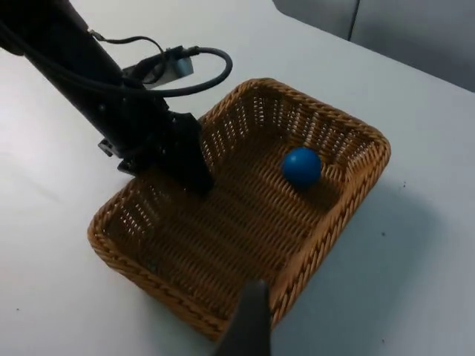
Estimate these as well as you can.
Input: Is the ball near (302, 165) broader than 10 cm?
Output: nope
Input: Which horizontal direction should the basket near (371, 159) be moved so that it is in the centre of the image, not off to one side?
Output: left
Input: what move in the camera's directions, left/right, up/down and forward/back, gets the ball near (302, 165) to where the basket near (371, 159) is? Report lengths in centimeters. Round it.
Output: right 7 cm / up 1 cm / back 1 cm
